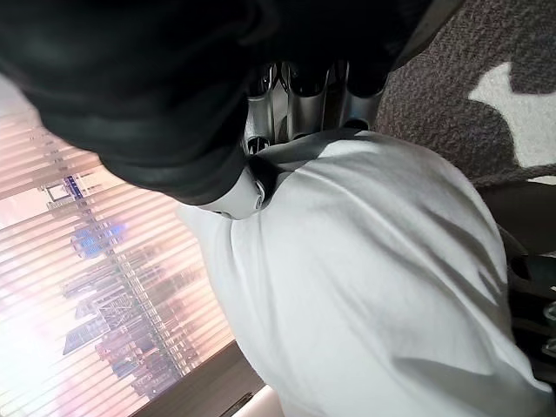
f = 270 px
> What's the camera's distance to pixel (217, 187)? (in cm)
8.0 centimeters
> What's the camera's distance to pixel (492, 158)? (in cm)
43.2 centimeters
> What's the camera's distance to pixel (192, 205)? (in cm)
8.6 centimeters
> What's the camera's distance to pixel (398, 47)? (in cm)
9.2 centimeters
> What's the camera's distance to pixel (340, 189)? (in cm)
8.9 centimeters
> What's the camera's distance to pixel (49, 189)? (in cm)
74.0 centimeters
